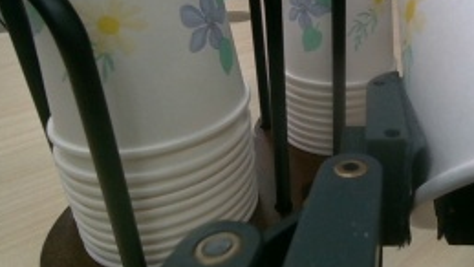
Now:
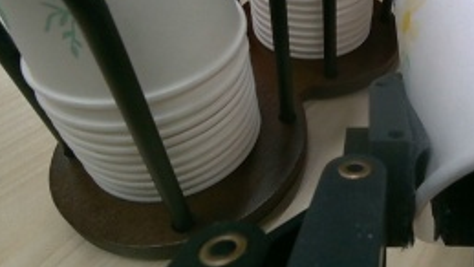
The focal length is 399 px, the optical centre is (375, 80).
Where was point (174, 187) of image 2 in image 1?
[135, 248]
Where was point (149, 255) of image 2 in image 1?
out of view
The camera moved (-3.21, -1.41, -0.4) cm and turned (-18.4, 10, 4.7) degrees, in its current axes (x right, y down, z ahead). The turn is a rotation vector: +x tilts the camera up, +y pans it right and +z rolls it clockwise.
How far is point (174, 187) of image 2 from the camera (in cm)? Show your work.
Same point in image 1: (135, 248)
Lens distortion: small
Without the rotation = (135, 248) rotated by (18.4, -10, -4.7) degrees = (67, 144)
Disparity in x = 67 - 174 = -107 px
Pixels from centre = 67 - 375 = -308 px
Depth = (focal length * move right - pixels from centre * move ahead) / disparity = (399 * (-3.21) - (-308) * (-0.4)) / (-107) = (-1280.79 - 123.2) / (-107) = -1403.99 / (-107) = 13.1 cm
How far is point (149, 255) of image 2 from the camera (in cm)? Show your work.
Same point in image 1: out of view, so can't triangulate
Depth by eye ≈ 14.9 cm
